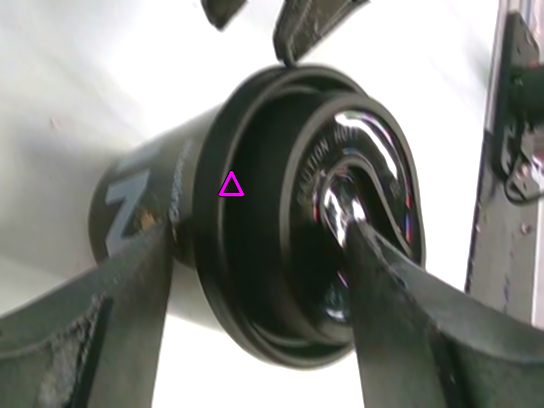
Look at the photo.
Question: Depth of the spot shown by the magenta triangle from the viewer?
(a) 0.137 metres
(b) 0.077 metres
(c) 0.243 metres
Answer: a

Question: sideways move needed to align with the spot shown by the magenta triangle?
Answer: 0.006 metres left.

